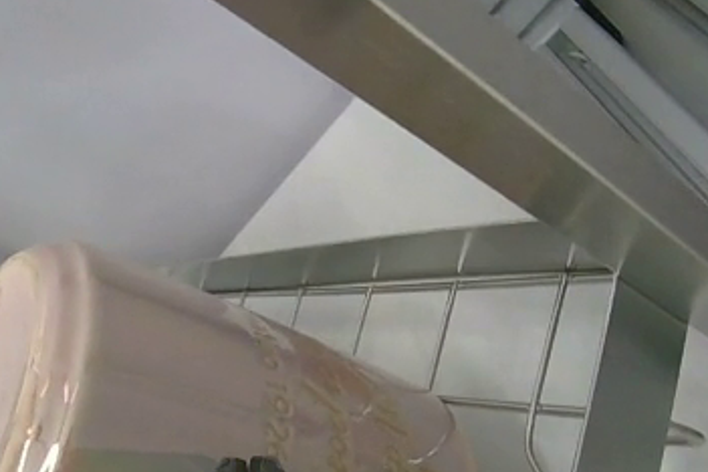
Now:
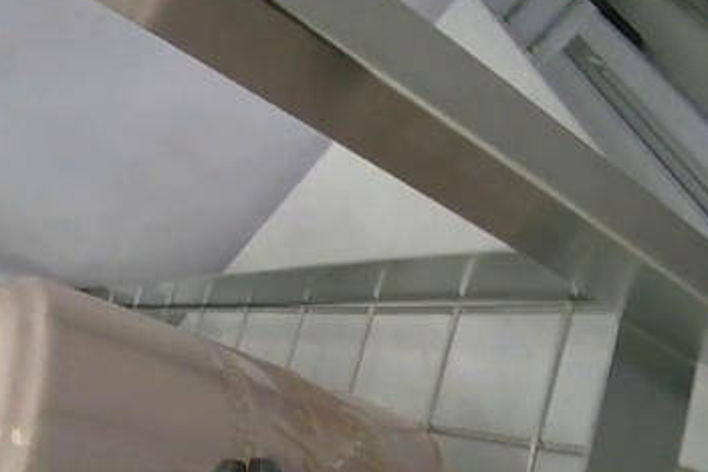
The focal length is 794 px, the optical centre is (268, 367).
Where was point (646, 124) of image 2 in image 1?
[628, 113]
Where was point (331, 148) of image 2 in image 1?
[322, 138]
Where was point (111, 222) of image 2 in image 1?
[104, 214]
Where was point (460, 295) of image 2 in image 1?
[457, 271]
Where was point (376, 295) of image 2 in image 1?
[374, 275]
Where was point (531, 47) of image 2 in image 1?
[519, 37]
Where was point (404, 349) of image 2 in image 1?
[403, 326]
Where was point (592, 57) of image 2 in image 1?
[573, 51]
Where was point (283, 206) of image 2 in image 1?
[273, 198]
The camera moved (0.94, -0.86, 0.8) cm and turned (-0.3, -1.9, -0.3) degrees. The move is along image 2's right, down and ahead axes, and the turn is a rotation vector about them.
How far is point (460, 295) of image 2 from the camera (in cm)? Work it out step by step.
Same point in image 1: (457, 271)
Lens distortion: small
With the camera's turn undone = (457, 271) rotated by (0.3, 1.9, 0.3) degrees = (486, 267)
Shift in y = 267 - 295 = -28 px
Pixels from centre = 267 - 367 = -100 px
Depth = (focal length * move down - pixels from centre * move ahead) / shift = (794 * (-0.86) - (-100) * 0.8) / (-28) = (-682.84 - (-80)) / (-28) = -602.84 / (-28) = 21.5 cm
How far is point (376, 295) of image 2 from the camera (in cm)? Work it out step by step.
Same point in image 1: (374, 275)
Lens distortion: small
With the camera's turn undone = (374, 275) rotated by (0.3, 1.9, 0.3) degrees = (401, 271)
Shift in x = 401 - 376 = 25 px
Pixels from centre = 401 - 268 = 133 px
Depth = (focal length * move right - pixels from centre * move ahead) / shift = (794 * 0.94 - 133 * 0.8) / 25 = (746.36 - 106.4) / 25 = 639.96 / 25 = 25.6 cm
